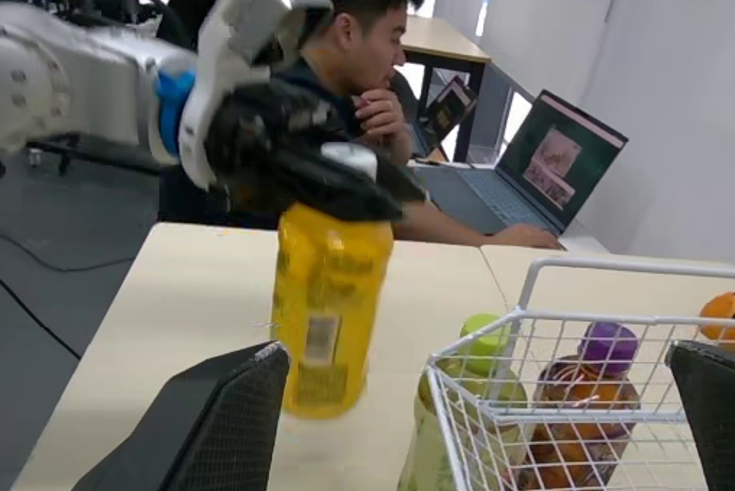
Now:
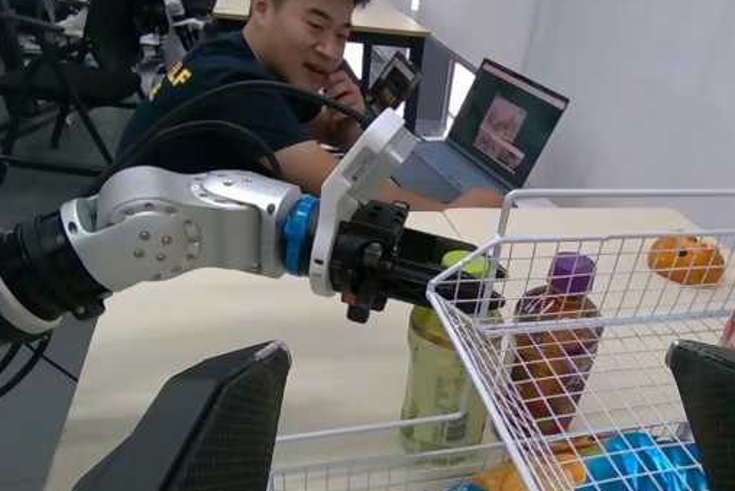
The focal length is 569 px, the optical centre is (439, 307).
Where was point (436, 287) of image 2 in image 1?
[438, 362]
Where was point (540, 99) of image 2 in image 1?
[597, 135]
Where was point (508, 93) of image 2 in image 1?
[564, 126]
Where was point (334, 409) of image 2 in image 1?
[328, 464]
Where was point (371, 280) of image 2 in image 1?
moved
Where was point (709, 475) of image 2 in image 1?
on the gripper
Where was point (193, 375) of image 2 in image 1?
on the gripper
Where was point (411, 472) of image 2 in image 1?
out of view
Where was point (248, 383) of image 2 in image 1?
on the gripper
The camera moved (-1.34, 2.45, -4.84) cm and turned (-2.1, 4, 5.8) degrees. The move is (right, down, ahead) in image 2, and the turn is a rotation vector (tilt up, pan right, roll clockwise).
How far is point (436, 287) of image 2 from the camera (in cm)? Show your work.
Match in image 1: (438, 362)
Lens distortion: small
Without the rotation = (438, 362) rotated by (2.1, -4, -5.8) degrees = (403, 343)
Parallax in y = 343 - 287 = 56 px
Pixels from centre = 343 - 307 = 36 px
Depth = (focal length * move down - pixels from centre * move ahead) / parallax = (569 * 2.45 - 36 * (-4.84)) / 56 = (1394.05 - (-174.24)) / 56 = 1568.29 / 56 = 28.0 cm
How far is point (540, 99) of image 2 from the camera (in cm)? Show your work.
Match in image 1: (597, 135)
Lens distortion: small
Without the rotation = (597, 135) rotated by (2.1, -4, -5.8) degrees = (538, 102)
Parallax in y = 102 - 99 = 3 px, too small to triangulate
Depth ~ 116.7 cm
